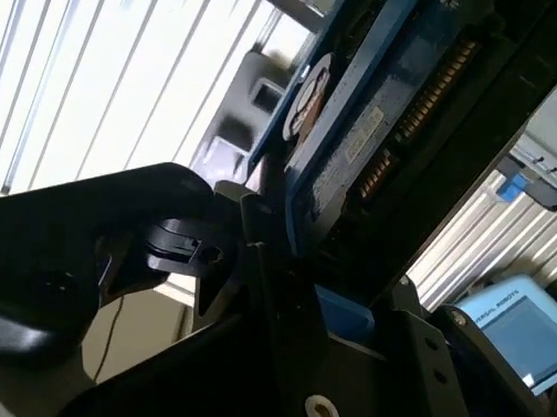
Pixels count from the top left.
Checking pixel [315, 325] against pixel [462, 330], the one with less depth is pixel [315, 325].
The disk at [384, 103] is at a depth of four inches.
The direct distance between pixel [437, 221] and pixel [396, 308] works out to one inch.
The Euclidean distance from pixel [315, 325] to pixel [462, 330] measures two inches.
